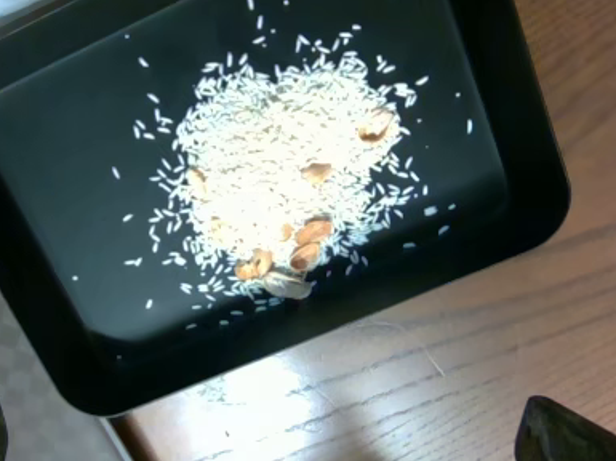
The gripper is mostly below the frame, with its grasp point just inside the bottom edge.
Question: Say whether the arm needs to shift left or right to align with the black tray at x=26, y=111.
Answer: left

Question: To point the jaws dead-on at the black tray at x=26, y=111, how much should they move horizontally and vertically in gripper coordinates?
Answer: 12.1 cm to the left, 2.5 cm up

